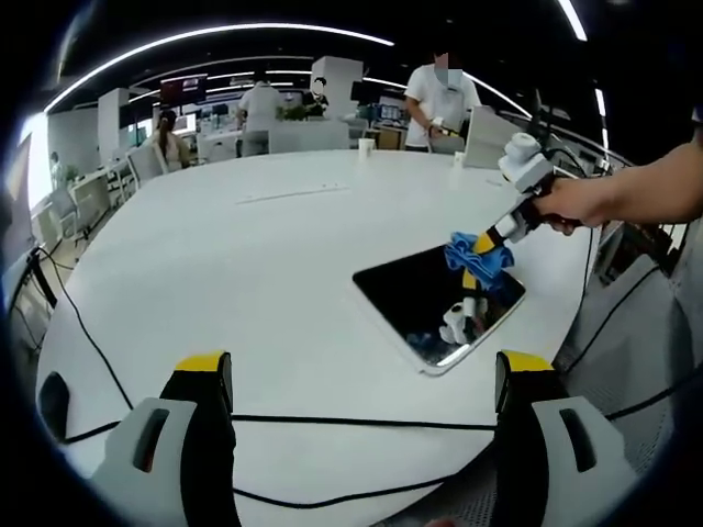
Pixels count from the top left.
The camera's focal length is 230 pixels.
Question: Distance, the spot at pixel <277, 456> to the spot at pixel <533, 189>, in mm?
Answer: 406

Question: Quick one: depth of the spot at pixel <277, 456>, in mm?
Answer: 126

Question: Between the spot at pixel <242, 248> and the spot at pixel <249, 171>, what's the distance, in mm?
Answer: 589

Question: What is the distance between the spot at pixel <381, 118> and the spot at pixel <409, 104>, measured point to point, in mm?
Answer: 3102

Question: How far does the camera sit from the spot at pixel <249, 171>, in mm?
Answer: 779

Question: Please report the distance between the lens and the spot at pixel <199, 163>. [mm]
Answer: 2412

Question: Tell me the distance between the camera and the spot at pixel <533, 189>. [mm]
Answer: 240

